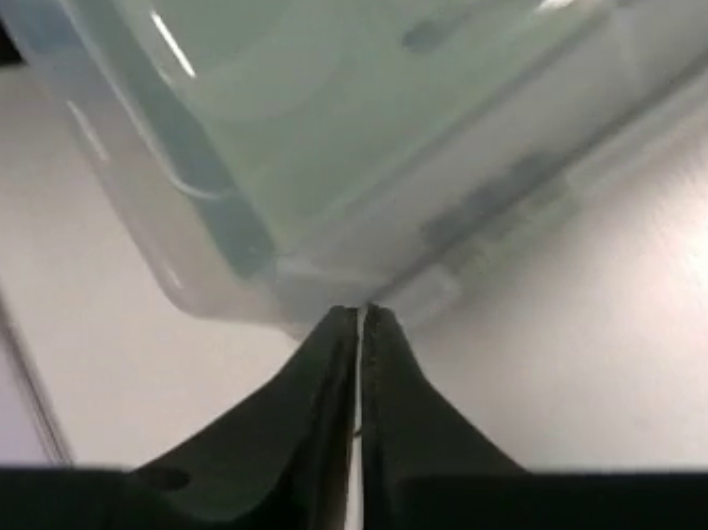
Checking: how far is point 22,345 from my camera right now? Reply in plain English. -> It's roughly 51.9 cm from the lens.
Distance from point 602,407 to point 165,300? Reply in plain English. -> ~24.6 cm
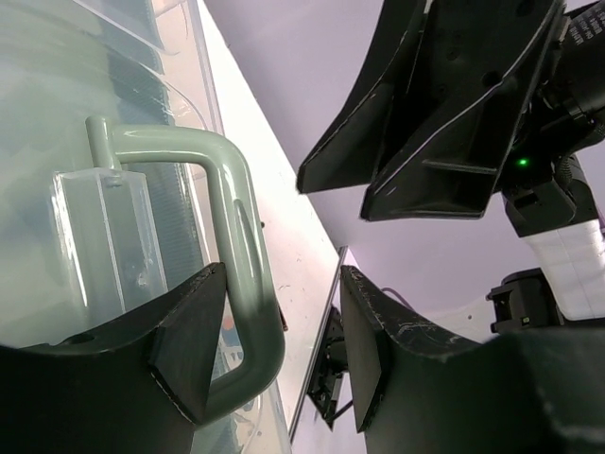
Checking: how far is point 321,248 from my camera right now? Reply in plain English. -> It's roughly 79.4 cm from the lens.
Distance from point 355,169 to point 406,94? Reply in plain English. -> ~5.4 cm
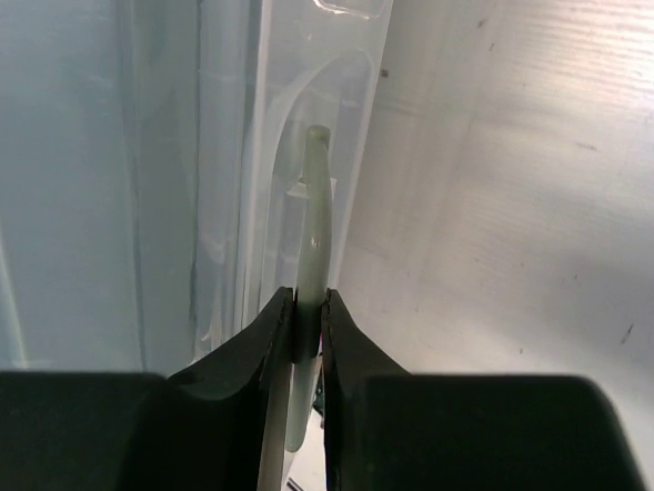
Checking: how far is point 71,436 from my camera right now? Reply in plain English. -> It's roughly 3.1 cm from the lens.
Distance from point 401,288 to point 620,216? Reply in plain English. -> ~16.1 cm
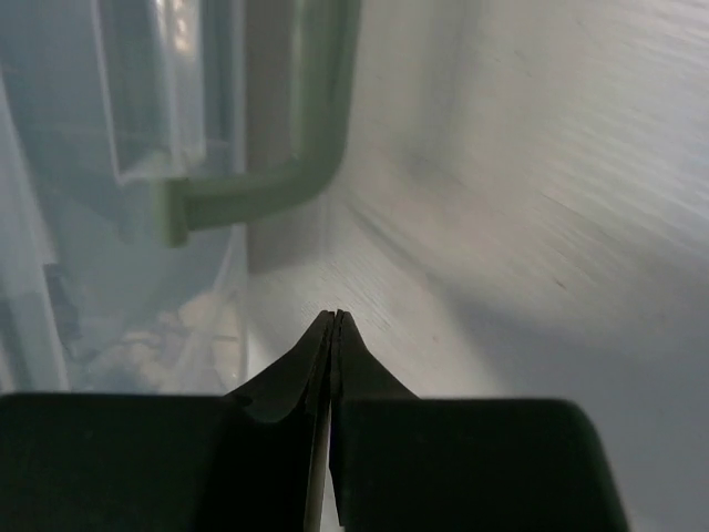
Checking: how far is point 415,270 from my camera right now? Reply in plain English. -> It's roughly 19.7 cm from the lens.
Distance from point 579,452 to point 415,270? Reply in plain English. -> ~16.7 cm
